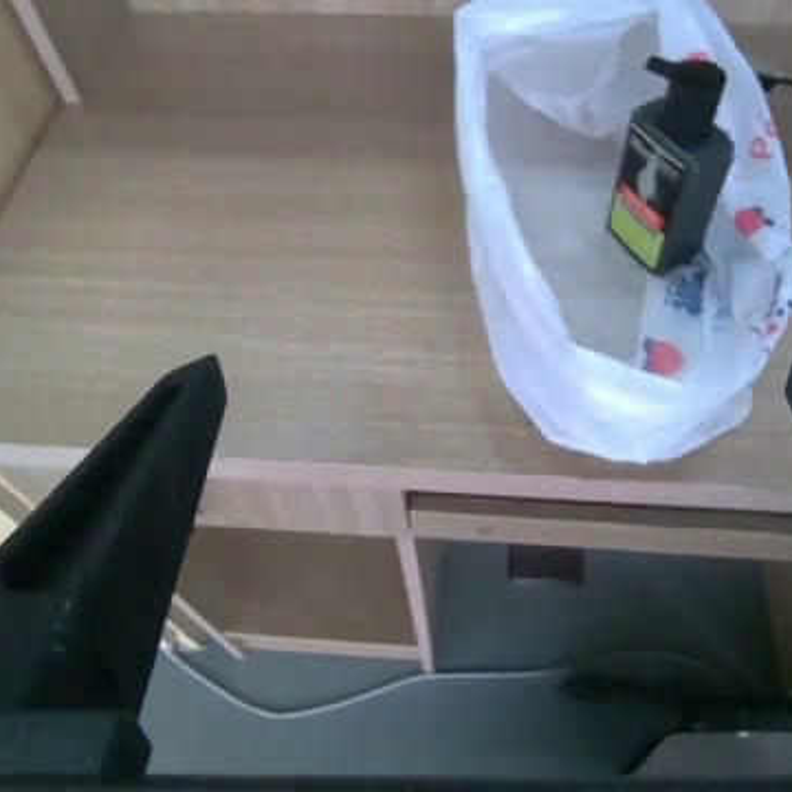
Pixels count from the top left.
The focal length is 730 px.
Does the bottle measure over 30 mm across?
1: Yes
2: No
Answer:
1
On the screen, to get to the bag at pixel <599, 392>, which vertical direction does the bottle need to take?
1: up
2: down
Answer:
2
